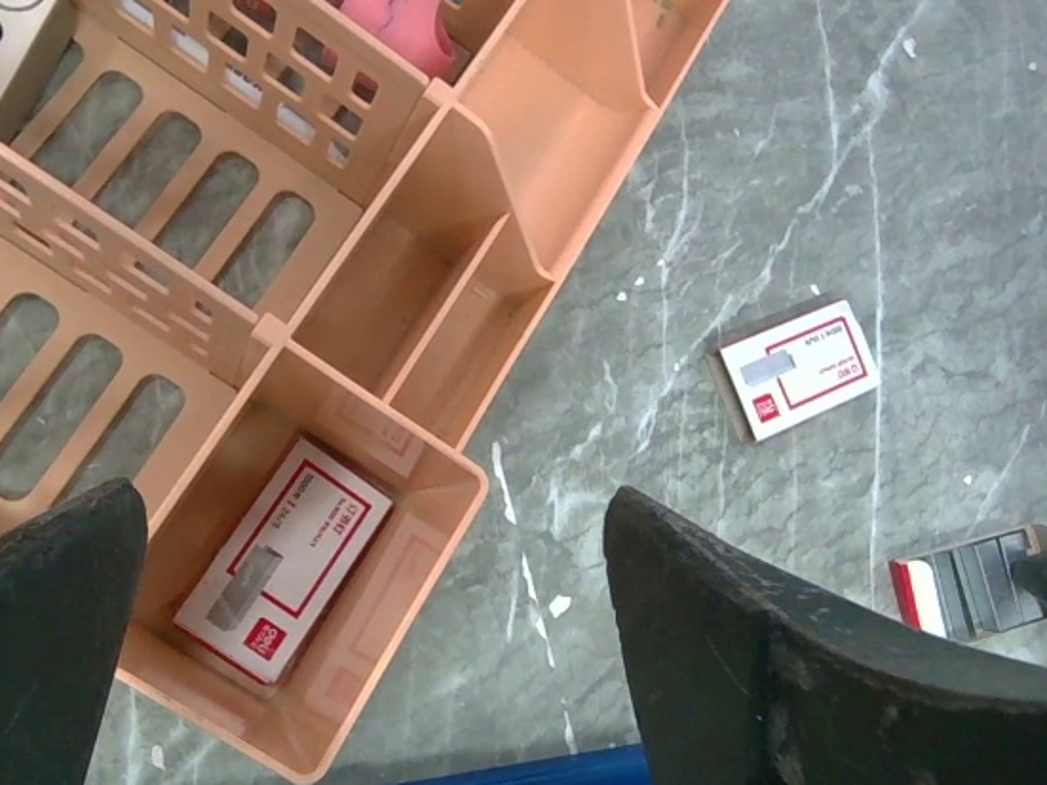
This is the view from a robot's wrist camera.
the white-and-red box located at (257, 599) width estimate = 3.6cm
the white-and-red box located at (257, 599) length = 6.9cm
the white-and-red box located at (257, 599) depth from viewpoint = 25.3cm
